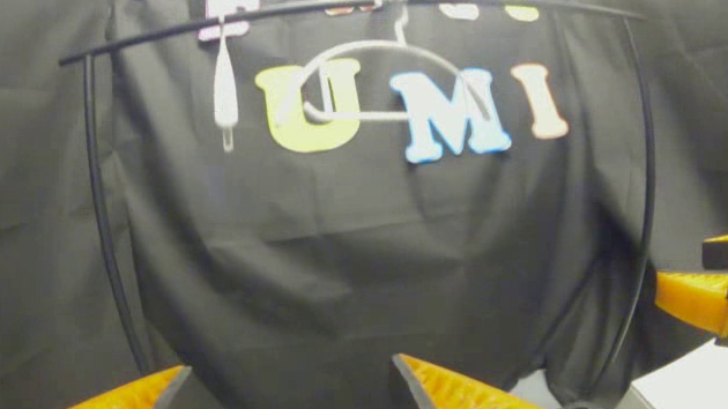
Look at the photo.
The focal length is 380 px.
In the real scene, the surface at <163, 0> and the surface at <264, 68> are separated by 53.0 cm, point to point.
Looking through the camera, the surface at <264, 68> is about 109.5 cm away.
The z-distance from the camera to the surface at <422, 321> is 111.3 cm.
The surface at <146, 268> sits 101.7 cm from the camera.
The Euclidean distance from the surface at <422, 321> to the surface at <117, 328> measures 95.4 cm.
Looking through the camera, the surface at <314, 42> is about 111.7 cm away.
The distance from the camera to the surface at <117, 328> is 89.8 cm.
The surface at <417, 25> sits 114.1 cm from the camera.
